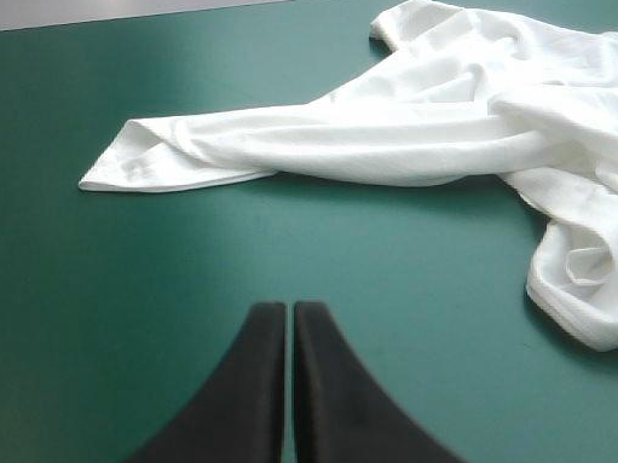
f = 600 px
The surface at (561, 311) and the surface at (400, 117): which one is nearer to the camera?
The surface at (561, 311).

The surface at (473, 55) and the surface at (46, 351): which one is nearer to the camera?
The surface at (46, 351).

The surface at (166, 279) and the surface at (261, 324): which one is nearer to the camera?
The surface at (261, 324).

What's the camera depth reading for the surface at (52, 328) (m)?
Around 0.34 meters.

